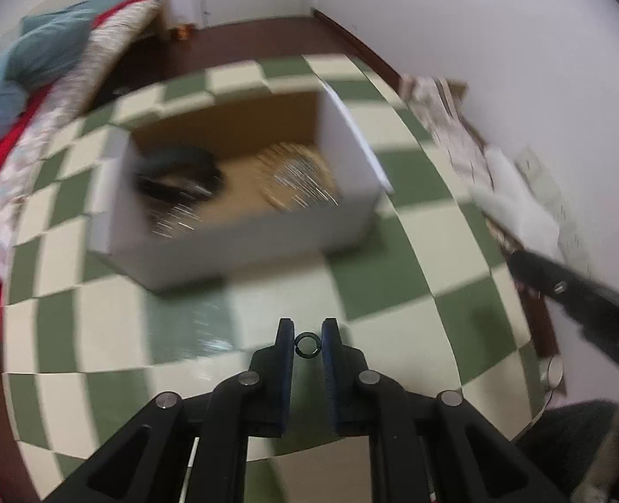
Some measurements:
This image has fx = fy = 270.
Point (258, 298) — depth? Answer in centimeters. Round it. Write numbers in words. nineteen centimetres
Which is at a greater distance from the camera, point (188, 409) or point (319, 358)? point (319, 358)
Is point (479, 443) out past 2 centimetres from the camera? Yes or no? yes
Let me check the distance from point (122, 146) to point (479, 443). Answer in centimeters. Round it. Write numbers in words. twenty-six centimetres
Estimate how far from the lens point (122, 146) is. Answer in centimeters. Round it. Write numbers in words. sixteen centimetres
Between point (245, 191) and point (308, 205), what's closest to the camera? point (308, 205)
